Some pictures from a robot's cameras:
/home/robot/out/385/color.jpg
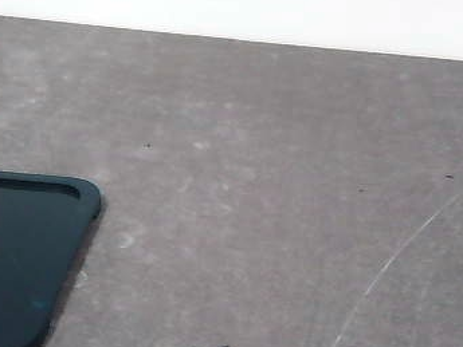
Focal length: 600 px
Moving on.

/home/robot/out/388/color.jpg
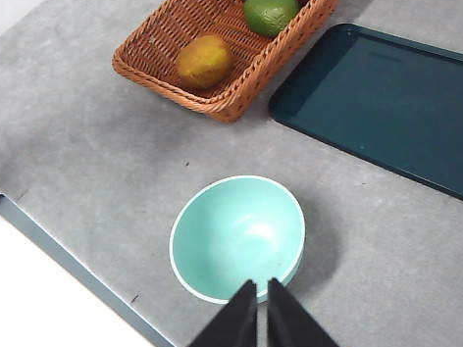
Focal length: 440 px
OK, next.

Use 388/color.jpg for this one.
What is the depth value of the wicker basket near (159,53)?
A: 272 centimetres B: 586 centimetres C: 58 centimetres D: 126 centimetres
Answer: C
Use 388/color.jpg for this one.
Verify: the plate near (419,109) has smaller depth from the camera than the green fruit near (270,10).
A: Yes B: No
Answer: A
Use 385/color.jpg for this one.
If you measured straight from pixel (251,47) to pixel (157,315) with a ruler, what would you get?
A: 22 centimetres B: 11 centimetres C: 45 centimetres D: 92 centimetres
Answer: C
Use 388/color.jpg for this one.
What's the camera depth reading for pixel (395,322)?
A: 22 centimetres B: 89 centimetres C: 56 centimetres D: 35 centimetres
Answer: D
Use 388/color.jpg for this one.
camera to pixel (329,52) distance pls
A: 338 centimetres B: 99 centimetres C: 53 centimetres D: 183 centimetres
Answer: C
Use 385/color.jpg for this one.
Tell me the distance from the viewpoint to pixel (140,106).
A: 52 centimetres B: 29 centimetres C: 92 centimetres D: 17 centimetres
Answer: A
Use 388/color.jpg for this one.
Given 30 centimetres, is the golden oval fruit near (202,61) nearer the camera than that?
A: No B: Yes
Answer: A
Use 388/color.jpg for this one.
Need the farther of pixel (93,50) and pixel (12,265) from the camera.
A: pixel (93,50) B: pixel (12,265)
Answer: A
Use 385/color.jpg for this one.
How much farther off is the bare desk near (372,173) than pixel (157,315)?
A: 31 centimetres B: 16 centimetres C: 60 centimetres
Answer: B
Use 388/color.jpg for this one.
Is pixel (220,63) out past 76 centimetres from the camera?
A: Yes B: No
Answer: B
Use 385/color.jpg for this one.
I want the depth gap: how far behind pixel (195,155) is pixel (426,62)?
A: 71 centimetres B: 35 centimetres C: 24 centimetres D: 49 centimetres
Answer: C
